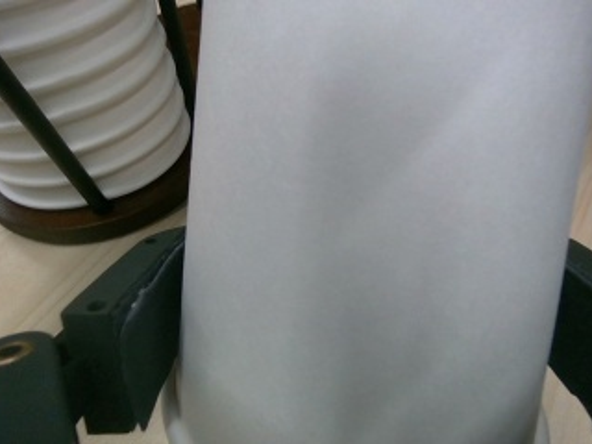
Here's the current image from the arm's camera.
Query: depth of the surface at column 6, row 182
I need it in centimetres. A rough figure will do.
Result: 15 centimetres
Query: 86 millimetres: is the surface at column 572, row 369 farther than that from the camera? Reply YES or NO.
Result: NO
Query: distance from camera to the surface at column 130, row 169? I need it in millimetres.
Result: 161 millimetres
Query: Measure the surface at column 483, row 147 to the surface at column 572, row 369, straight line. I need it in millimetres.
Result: 45 millimetres
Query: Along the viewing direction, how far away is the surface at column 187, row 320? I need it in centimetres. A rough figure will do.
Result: 7 centimetres
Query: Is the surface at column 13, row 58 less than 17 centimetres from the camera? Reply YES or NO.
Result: YES
